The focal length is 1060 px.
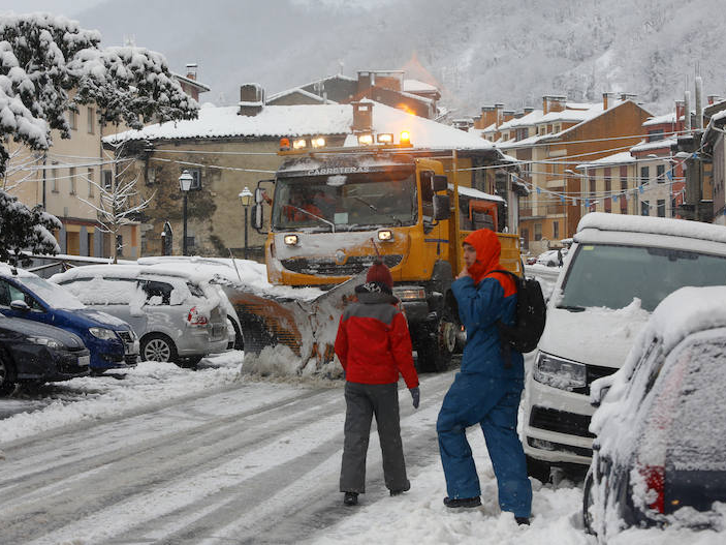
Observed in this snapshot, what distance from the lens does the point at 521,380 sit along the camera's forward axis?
6714mm

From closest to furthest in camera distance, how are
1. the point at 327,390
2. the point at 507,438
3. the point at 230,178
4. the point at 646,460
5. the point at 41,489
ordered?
the point at 646,460 → the point at 507,438 → the point at 41,489 → the point at 327,390 → the point at 230,178

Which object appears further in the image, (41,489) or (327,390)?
(327,390)

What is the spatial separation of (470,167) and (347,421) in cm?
4787

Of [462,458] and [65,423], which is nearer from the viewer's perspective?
[462,458]

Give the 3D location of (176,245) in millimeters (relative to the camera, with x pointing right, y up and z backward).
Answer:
(-9627, 1383, -54567)

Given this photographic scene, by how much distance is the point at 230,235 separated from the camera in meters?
54.2

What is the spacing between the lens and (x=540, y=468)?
7.85 m

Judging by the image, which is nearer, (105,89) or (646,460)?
(646,460)

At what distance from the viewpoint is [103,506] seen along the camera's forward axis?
24.1ft

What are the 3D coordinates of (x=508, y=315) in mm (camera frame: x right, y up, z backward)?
(902, -269, -6633)

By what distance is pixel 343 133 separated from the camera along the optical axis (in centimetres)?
4987

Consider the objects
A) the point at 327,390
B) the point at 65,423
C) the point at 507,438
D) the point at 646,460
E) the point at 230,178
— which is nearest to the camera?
the point at 646,460

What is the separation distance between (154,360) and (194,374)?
163cm

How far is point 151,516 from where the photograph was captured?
703 centimetres

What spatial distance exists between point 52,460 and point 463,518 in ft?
14.2

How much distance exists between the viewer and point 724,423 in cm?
387

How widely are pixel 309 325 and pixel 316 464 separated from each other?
5875 mm

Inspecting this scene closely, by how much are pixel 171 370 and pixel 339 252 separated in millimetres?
3821

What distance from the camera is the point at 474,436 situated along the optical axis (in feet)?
33.3

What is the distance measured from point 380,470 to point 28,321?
752 centimetres

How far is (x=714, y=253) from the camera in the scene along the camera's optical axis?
28.7ft

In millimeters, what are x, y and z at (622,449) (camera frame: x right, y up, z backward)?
(988, -674, -4096)
